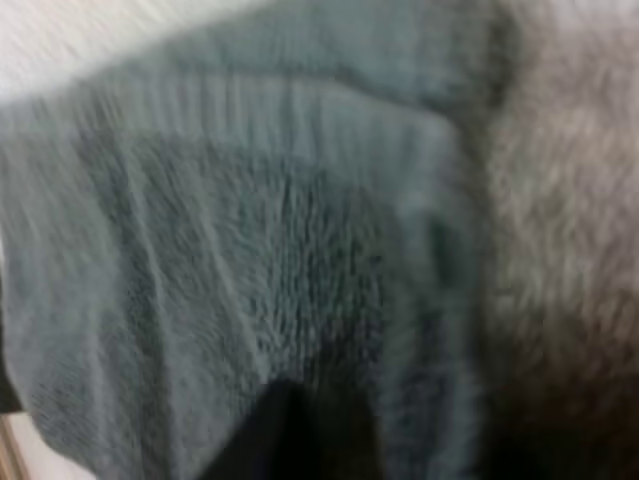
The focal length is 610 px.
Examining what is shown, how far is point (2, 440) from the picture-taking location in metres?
0.549

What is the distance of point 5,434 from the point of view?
545mm
